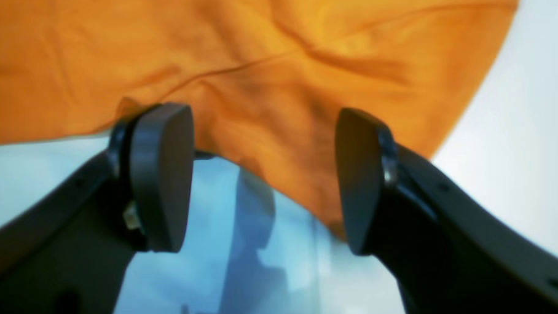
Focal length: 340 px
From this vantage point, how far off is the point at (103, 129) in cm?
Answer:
19.9 cm.
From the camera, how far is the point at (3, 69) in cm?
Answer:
20.8 cm.
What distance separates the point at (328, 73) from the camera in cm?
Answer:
16.6 cm.
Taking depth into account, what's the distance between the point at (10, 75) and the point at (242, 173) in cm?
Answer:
16.7 cm.
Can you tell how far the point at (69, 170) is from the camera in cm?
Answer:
20.8 cm.
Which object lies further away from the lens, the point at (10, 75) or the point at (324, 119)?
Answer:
The point at (10, 75).
